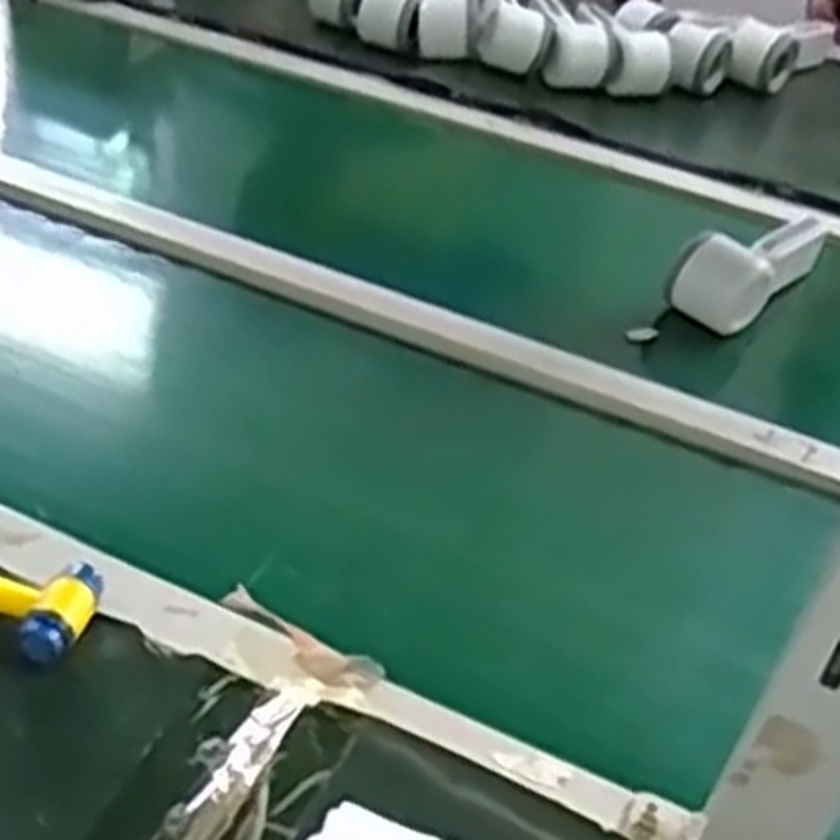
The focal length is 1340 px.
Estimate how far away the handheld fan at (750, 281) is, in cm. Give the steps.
Edges: (688, 320), (808, 214)
Actual size: about 11.6 cm
Size in pixels = sqrt((808 - 688)^2 + (320 - 214)^2) = 160 px
Depth = focal length * actual size / size in pixels = 1340 * 11.6 / 160 = 97.2 cm
